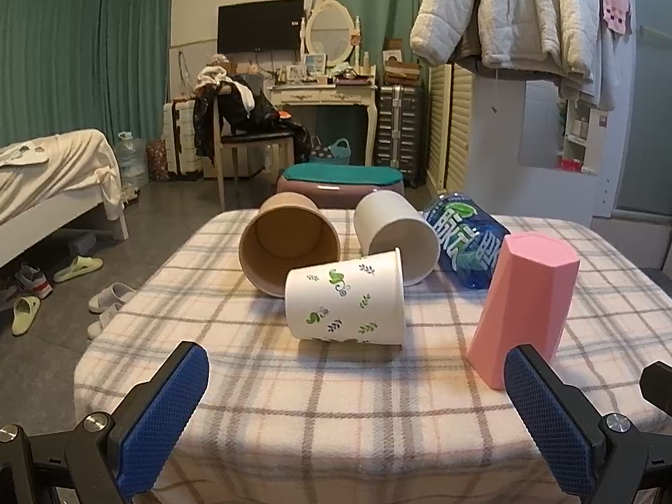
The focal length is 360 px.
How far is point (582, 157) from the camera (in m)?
1.446
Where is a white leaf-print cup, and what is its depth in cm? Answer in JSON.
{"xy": [348, 300], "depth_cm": 23.6}
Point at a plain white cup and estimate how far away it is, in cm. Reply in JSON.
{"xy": [398, 234], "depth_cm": 33.0}
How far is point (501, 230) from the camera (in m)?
0.322
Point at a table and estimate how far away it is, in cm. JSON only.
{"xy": [310, 405], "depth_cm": 20.9}
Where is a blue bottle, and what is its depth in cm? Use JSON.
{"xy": [466, 240], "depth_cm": 31.5}
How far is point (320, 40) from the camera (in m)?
2.462
